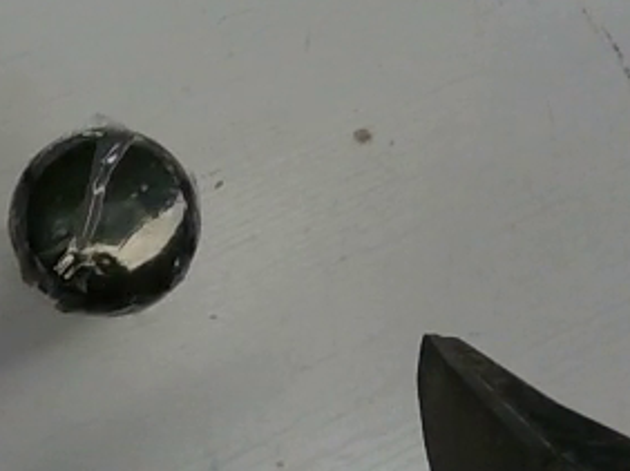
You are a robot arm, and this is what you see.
Would you say the black-capped jar is wider than 8 cm? -> no
